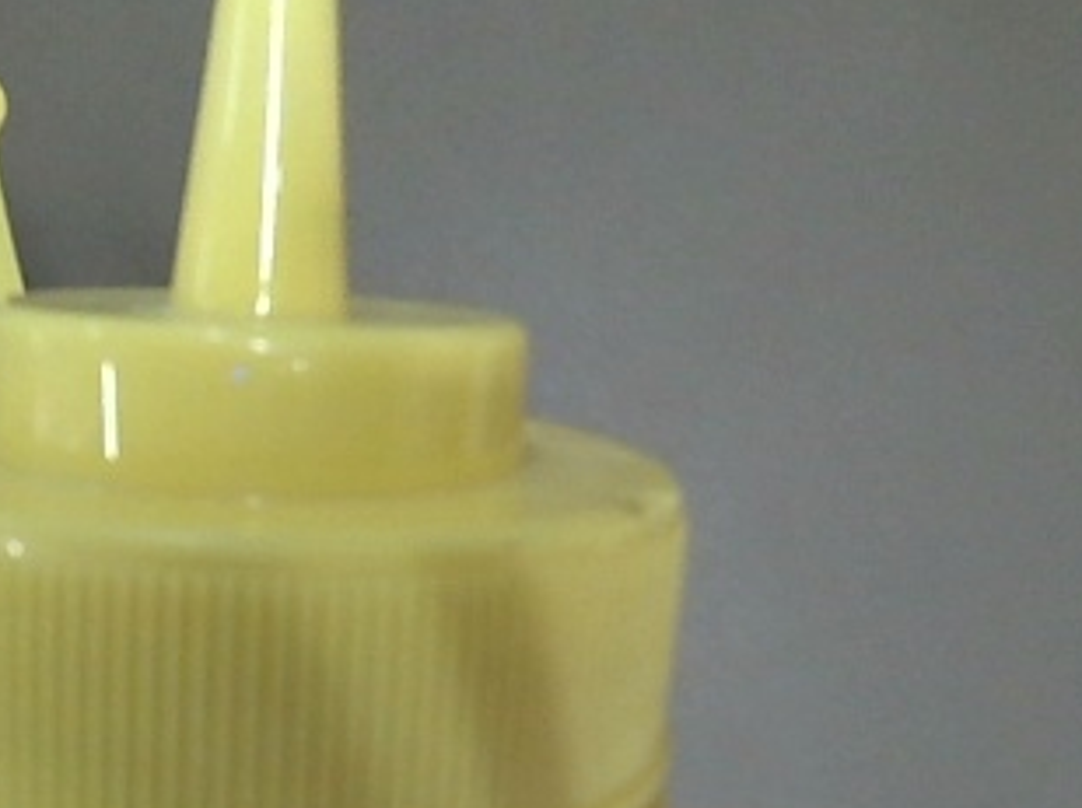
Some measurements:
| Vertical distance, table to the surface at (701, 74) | 0 centimeters |
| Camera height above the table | 36 centimeters |
